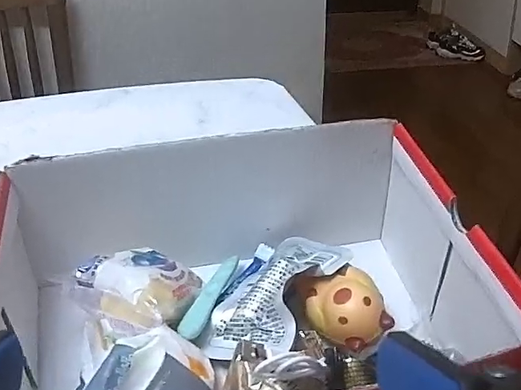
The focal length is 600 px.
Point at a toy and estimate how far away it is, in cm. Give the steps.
Pixel: (342, 303)
Edges: (312, 326), (379, 292)
Span in pixels = √((379 - 312)² + (326 - 292)²) = 75 px
Real span ≈ 4.7 cm
Distance = focal length · real span / span in pixels = 600 · 4.7 / 75 = 37.6 cm
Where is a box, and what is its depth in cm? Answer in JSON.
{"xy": [356, 184], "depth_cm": 43.2}
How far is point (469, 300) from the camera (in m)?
0.324
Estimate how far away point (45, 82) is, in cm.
133.2
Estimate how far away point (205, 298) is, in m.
0.396
